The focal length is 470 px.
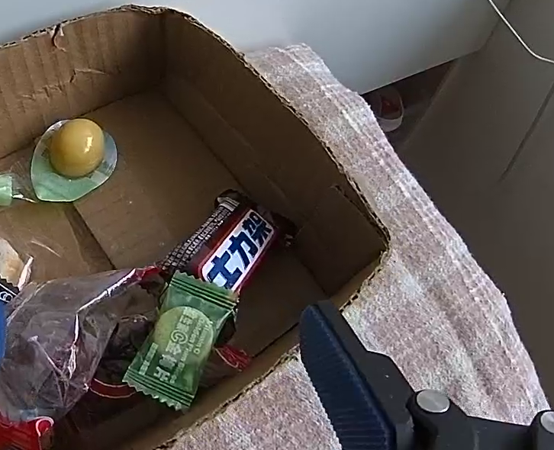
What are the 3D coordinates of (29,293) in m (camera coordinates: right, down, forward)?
(-0.081, 0.024, 0.140)

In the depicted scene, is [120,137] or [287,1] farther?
[287,1]

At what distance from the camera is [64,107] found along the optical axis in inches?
8.60

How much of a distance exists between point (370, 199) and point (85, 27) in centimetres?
17.4

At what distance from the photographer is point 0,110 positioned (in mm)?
191

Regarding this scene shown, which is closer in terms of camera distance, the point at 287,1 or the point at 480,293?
the point at 480,293

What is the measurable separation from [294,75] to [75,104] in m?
0.135

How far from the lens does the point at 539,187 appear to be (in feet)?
1.914

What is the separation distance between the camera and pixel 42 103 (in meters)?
0.207

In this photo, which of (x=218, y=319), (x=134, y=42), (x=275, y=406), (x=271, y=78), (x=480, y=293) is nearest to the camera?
(x=218, y=319)

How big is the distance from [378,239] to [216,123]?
10.7cm

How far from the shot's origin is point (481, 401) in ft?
0.725

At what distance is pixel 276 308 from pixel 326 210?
51 mm

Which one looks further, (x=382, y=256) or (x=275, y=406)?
(x=275, y=406)

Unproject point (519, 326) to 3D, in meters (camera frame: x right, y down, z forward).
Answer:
(0.407, 0.168, 0.687)

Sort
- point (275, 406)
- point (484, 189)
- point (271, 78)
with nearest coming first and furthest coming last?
point (275, 406), point (271, 78), point (484, 189)

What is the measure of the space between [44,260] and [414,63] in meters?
0.457

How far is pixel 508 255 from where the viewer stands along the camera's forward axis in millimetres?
672

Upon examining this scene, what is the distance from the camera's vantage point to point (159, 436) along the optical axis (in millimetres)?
138

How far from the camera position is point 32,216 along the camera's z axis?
0.651 ft

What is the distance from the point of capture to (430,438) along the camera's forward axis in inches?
2.93

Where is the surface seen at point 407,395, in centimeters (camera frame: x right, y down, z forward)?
(2.7, 3.3, 8.6)

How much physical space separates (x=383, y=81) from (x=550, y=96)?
0.805 feet
